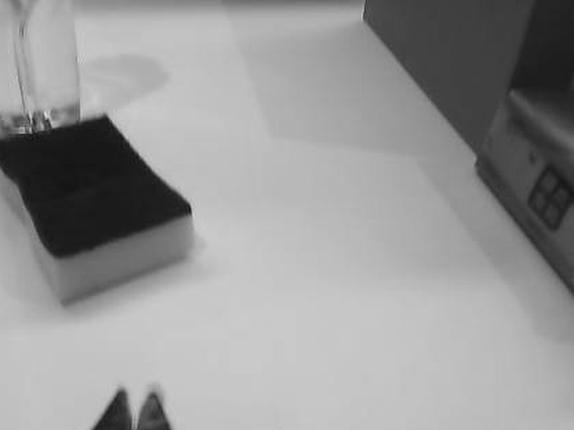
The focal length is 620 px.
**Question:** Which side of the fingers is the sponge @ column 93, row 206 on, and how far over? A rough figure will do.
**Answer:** Left 41 mm.

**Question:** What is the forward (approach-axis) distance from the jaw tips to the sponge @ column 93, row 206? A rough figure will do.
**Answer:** 183 mm.

